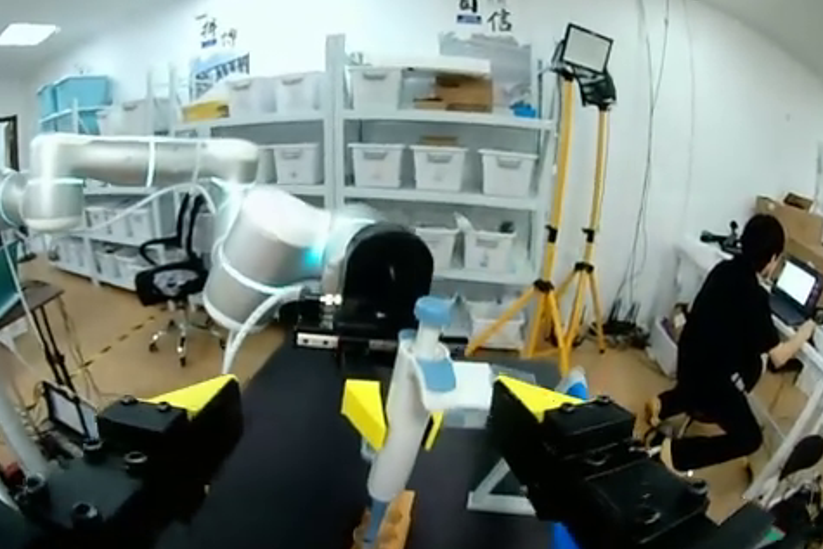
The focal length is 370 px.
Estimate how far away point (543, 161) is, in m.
1.883
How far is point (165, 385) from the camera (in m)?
1.723
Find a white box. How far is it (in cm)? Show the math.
Position in the image: (439, 167)
Opposite edges: (414, 167), (463, 167)
Size in pixels = 463 - 414 = 49 px
Real size ≈ 25.0 cm
Distance from the camera = focal length · real size / size in pixels = 370 · 25.0 / 49 = 188.8 cm
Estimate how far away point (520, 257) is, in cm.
212.0
